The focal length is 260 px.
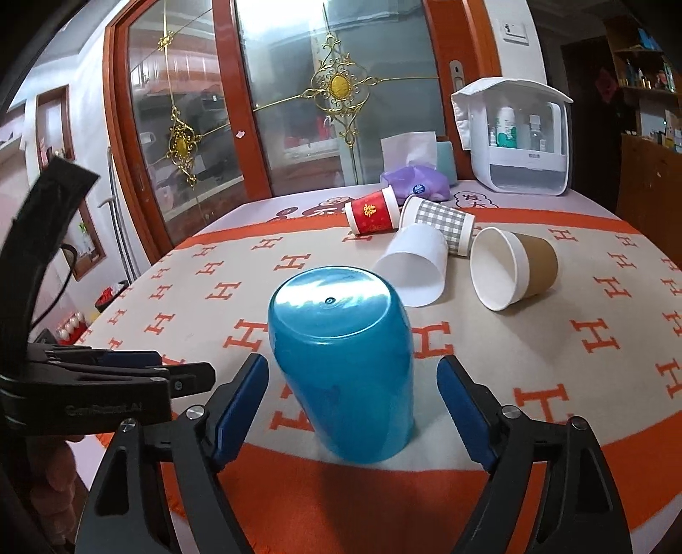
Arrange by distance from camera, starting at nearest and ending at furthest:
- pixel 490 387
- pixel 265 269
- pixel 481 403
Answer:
pixel 481 403, pixel 490 387, pixel 265 269

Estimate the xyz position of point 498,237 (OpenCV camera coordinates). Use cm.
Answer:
(13.1, -5.0, 20.5)

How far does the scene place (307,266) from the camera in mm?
359

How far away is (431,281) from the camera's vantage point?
0.758 feet

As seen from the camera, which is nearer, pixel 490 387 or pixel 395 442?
pixel 395 442

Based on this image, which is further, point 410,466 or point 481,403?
point 410,466

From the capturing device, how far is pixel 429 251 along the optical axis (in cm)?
23.0

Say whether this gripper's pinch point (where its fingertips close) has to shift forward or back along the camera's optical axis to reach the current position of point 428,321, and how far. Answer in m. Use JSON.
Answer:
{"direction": "forward", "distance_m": 0.101}

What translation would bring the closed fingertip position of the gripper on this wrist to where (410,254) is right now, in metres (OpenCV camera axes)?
(0.050, -0.070, 0.093)

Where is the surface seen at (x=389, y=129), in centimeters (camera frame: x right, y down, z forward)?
(11.5, -50.8, 69.0)

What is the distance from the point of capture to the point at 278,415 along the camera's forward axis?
17.4 cm

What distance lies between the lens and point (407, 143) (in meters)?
0.484

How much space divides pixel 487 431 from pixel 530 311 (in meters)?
0.200

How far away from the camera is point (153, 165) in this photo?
0.877 metres

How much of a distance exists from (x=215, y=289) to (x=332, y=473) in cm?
31.7

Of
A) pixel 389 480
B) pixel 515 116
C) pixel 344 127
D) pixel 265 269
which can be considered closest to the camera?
pixel 389 480

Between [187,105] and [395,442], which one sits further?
[187,105]

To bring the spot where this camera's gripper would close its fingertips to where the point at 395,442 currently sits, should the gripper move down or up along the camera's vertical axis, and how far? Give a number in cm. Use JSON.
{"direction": "down", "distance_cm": 4.7}

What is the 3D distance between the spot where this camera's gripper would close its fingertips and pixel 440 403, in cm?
7.9

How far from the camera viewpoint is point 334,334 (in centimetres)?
8.9

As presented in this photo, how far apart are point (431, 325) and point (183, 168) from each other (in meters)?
1.181

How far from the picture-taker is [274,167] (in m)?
0.816

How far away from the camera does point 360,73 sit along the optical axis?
22.99 inches

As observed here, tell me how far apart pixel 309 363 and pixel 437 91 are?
841 millimetres

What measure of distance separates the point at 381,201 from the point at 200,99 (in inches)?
38.98

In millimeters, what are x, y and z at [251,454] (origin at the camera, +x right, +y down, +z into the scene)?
(-70, 112, 147)

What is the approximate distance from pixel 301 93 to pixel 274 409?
0.869 m
